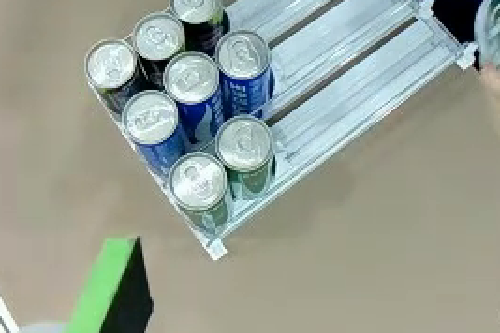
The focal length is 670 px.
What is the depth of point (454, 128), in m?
0.761
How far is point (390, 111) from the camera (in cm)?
76.1
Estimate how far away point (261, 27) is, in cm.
78.8
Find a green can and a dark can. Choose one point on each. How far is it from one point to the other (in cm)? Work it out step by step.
Green can: at (244, 139), depth: about 59.3 cm
Dark can: at (190, 81), depth: about 60.8 cm
Offset across the image: about 7.2 cm
Depth offset = 60.8 - 59.3 = 1.5 cm
Straight-line distance = sqrt(offset across the image^2 + depth offset^2) = sqrt(7.2^2 + 1.5^2) = 7.4 cm
